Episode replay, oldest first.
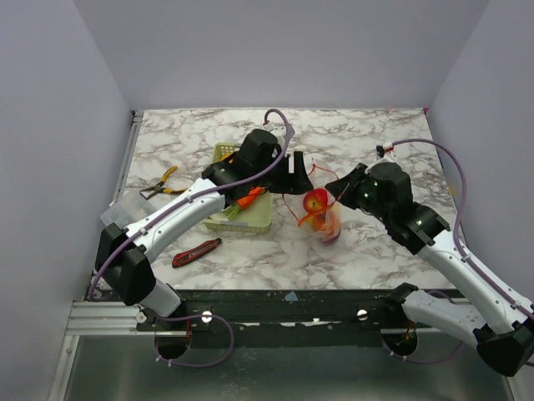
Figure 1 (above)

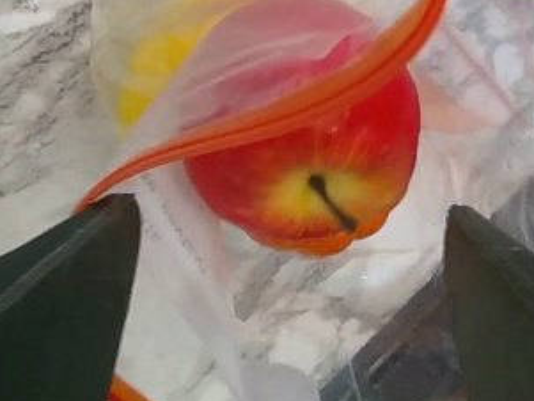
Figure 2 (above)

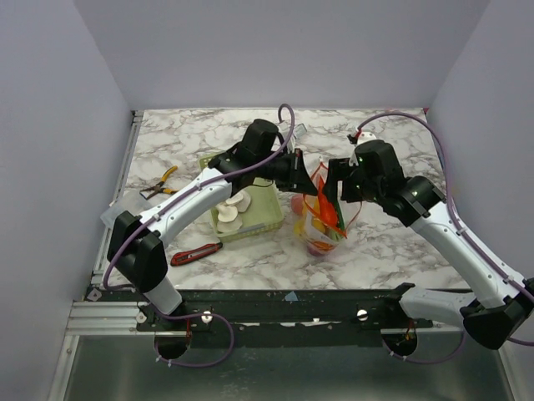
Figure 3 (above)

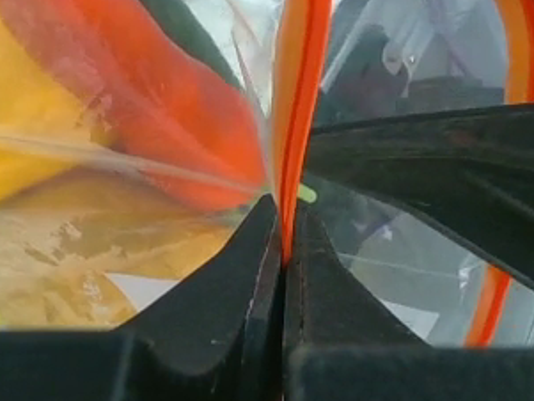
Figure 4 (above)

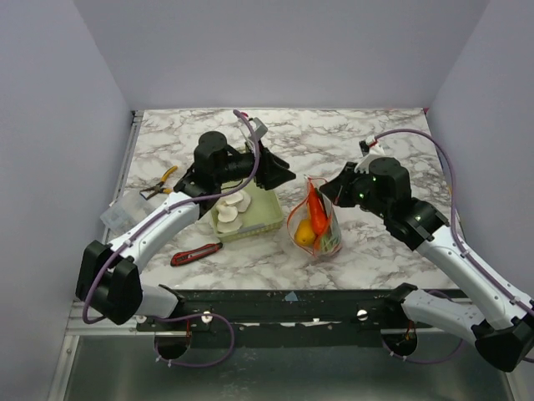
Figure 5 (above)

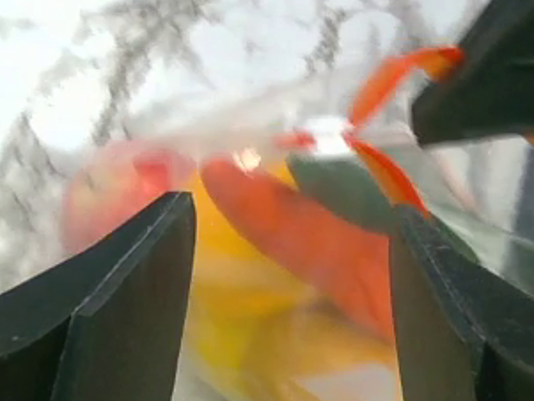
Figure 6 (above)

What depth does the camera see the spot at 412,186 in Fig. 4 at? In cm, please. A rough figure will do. 15cm.
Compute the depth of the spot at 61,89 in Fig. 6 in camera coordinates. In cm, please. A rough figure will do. The depth is 47cm.
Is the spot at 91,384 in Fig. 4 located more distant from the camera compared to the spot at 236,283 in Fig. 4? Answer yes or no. No
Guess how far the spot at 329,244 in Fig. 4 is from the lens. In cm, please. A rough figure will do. Estimated at 12cm.
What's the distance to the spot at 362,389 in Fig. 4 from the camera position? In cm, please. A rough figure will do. It's 3cm away.
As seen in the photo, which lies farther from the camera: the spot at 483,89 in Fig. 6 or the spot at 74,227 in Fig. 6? The spot at 74,227 in Fig. 6.
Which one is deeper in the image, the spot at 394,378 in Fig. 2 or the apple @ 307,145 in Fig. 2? That would be the spot at 394,378 in Fig. 2.
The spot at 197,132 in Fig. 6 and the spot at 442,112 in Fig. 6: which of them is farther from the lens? The spot at 197,132 in Fig. 6 is deeper.
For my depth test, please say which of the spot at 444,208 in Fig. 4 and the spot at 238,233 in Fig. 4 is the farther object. The farther one is the spot at 444,208 in Fig. 4.
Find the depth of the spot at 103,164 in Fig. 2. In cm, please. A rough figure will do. Estimated at 36cm.
